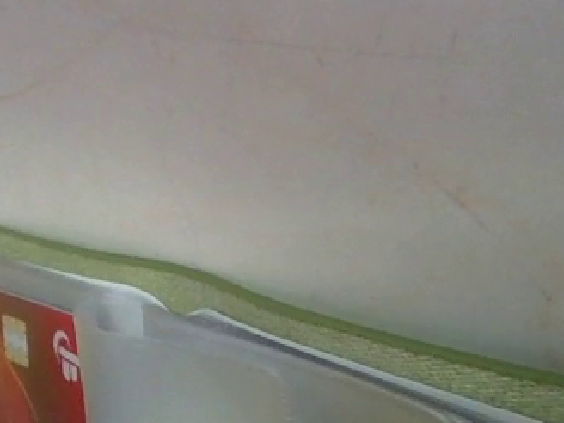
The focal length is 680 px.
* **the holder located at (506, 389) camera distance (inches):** 3.7
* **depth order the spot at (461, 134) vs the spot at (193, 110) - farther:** spot at (193, 110)
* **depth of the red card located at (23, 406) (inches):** 5.7
